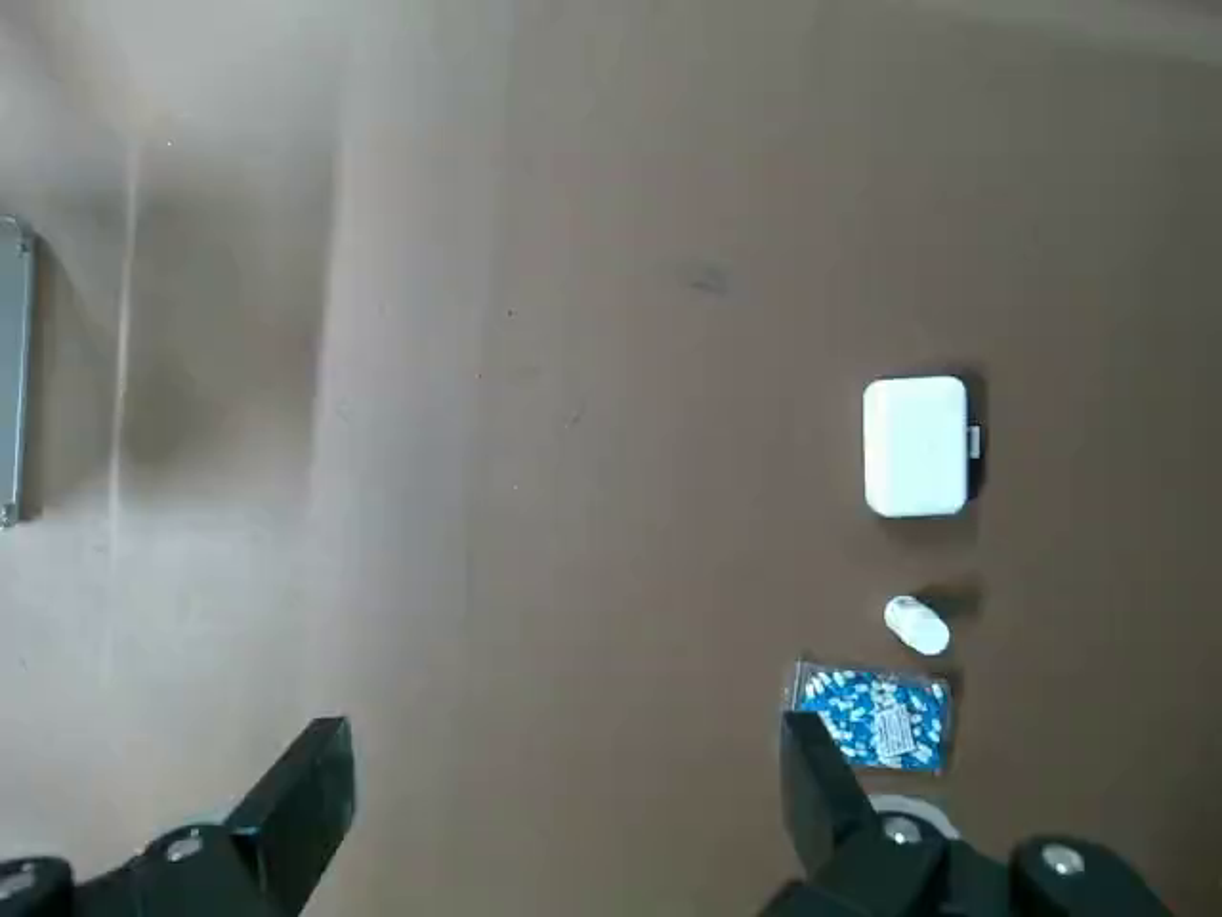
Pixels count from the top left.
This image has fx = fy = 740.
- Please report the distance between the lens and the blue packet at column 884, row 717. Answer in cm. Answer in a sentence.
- From where the picture was taken, the blue packet at column 884, row 717 is about 62.3 centimeters away.
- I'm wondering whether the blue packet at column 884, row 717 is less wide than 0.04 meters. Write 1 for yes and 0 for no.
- 0
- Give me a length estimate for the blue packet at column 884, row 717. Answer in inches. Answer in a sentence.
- The length of the blue packet at column 884, row 717 is about 5.3 inches.
